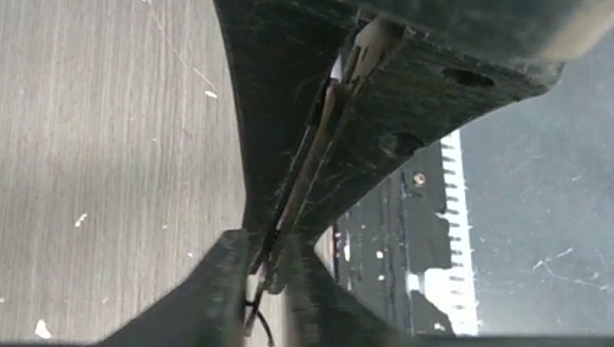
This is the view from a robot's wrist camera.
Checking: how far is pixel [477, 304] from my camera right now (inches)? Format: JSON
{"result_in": 19.8}
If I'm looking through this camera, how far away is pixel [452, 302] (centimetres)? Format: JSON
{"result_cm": 49.0}
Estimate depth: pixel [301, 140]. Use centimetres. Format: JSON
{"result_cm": 13.0}
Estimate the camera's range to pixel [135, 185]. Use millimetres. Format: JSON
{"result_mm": 384}
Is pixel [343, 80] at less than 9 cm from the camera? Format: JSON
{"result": false}
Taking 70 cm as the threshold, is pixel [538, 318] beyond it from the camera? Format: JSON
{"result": false}
